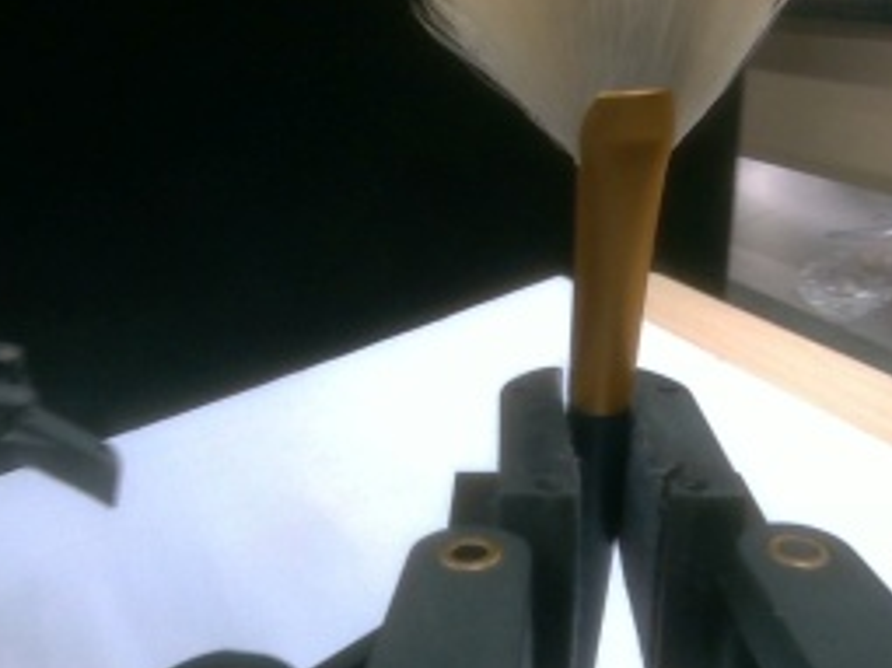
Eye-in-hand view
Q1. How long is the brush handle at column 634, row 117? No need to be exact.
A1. 4 cm

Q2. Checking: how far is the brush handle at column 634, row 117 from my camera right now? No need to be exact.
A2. 7 cm

